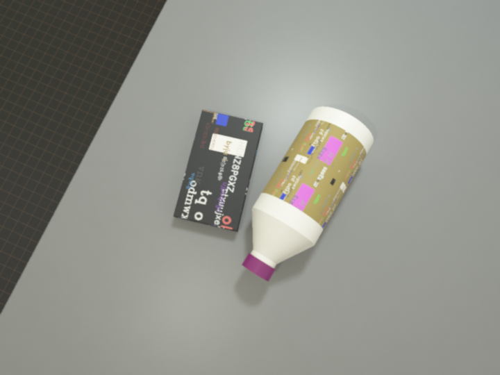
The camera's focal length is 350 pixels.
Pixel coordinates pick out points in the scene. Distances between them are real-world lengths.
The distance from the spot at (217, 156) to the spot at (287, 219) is 0.109m.
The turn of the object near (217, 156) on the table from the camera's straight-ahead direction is 14°.
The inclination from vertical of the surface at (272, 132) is 90°.
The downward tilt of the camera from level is 80°.
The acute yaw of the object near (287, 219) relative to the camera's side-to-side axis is 58°.
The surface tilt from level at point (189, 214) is 1°.
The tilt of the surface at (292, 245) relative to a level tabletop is 46°.
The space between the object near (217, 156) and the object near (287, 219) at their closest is 0.013m.
